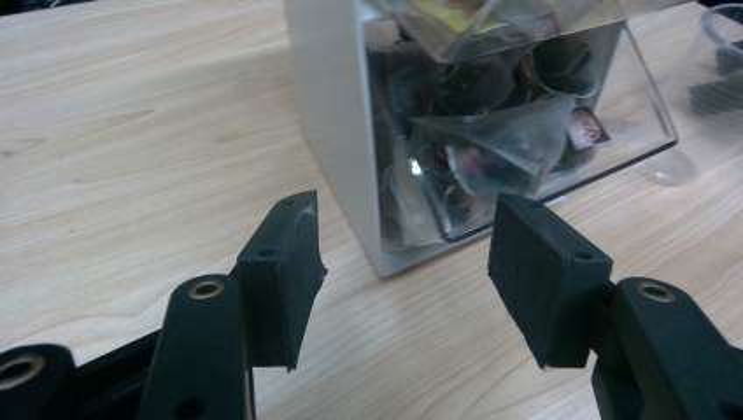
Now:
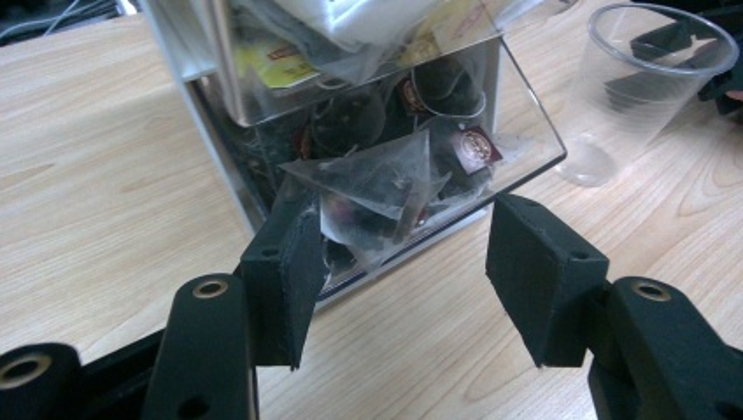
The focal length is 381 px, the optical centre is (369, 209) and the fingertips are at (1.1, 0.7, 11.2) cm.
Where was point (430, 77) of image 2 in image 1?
[550, 55]
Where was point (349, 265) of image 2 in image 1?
[463, 220]
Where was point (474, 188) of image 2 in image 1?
[576, 166]
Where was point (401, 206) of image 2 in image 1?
[540, 163]
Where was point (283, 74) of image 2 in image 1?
[463, 22]
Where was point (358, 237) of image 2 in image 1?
[490, 190]
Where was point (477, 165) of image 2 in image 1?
[586, 143]
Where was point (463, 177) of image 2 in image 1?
[569, 154]
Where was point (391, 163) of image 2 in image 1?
[525, 125]
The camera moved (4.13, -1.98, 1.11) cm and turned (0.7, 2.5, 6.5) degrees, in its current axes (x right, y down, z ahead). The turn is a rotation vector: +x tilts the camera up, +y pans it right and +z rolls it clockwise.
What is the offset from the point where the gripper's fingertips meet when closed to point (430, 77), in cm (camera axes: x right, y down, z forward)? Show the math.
Same point in image 1: (550, 55)
Lens distortion: small
Without the rotation = (550, 55) rotated by (-0.7, -2.5, -6.5) degrees = (511, 45)
Disparity in x = 511 - 430 = 81 px
Pixels from centre = 511 - 369 = 142 px
Depth = (focal length * move right - pixels from centre * move ahead) / disparity = (381 * 4.13 - 142 * 1.11) / 81 = (1573.53 - 157.62) / 81 = 1415.91 / 81 = 17.5 cm
Right of the camera = (x - centre x) * depth / focal length = (430 - 369) * 17.5 / 381 = 2.8 cm
Down from the camera = (y - centre y) * depth / focal length = (77 - 209) * 17.5 / 381 = -6.1 cm
Offset = (right, down, depth) - fingertips = (2.8, -6.1, 17.5) - (1.1, 0.7, 11.2) = (1.7, -6.8, 6.3) cm
Between the fingers? no
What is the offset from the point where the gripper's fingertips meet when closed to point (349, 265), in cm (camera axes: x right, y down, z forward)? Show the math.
Same point in image 1: (463, 220)
Lens distortion: small
Without the rotation = (463, 220) rotated by (-0.7, -2.5, -6.5) degrees = (446, 215)
Disparity in x = 446 - 349 = 97 px
Pixels from centre = 446 - 369 = 77 px
Depth = (focal length * move right - pixels from centre * move ahead) / disparity = (381 * 4.13 - 77 * 1.11) / 97 = (1573.53 - 85.47) / 97 = 1488.06 / 97 = 15.3 cm
Right of the camera = (x - centre x) * depth / focal length = (349 - 369) * 15.3 / 381 = -0.8 cm
Down from the camera = (y - centre y) * depth / focal length = (265 - 209) * 15.3 / 381 = 2.2 cm
Offset = (right, down, depth) - fingertips = (-0.8, 2.2, 15.3) - (1.1, 0.7, 11.2) = (-1.9, 1.5, 4.1) cm
Between the fingers? no
